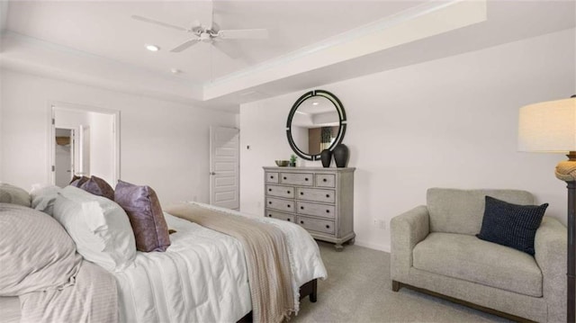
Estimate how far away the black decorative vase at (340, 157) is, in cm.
358.4
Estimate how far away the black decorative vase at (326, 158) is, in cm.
368.6
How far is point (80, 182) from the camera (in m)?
2.04
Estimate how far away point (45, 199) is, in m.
1.69
